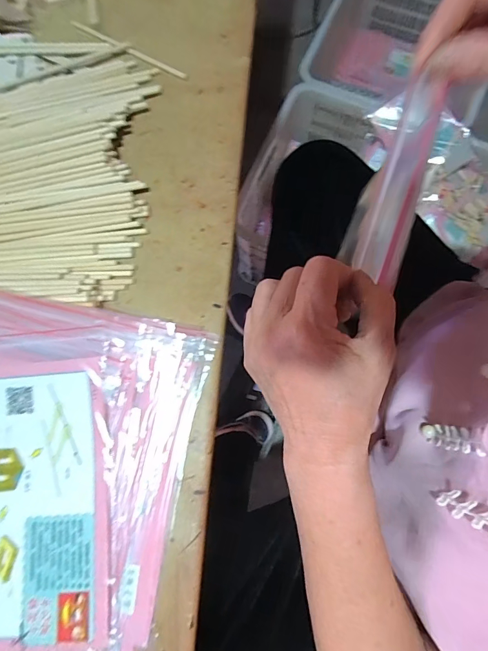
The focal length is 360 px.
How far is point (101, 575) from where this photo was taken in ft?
0.912

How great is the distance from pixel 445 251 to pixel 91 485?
1.642ft

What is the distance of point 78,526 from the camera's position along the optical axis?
0.931ft

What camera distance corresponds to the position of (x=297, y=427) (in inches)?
8.80

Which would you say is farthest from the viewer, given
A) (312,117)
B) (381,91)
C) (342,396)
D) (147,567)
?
(381,91)

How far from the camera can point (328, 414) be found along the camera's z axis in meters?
0.209

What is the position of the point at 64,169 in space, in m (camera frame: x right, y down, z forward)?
(-0.168, -0.146, 0.341)

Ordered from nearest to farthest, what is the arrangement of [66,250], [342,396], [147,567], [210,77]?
[342,396]
[147,567]
[66,250]
[210,77]

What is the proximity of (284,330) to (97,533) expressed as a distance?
0.729ft

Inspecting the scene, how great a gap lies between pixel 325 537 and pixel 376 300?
0.477ft

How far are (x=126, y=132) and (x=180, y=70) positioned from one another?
3.31 inches

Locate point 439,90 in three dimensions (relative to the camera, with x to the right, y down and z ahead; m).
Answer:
(0.121, -0.146, 0.227)

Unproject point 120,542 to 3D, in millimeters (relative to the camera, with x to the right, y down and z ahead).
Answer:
(-96, 169, 284)

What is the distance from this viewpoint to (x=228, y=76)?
14.21 inches

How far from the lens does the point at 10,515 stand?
287 mm

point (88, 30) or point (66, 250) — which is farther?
point (88, 30)

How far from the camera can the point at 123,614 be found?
0.274 metres

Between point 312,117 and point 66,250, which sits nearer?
point 66,250

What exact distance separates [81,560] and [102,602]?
35 mm

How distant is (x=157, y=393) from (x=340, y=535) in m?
0.172

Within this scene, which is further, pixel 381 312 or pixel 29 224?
pixel 29 224

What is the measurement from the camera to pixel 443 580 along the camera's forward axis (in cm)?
21.7

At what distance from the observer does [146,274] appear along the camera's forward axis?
334 millimetres
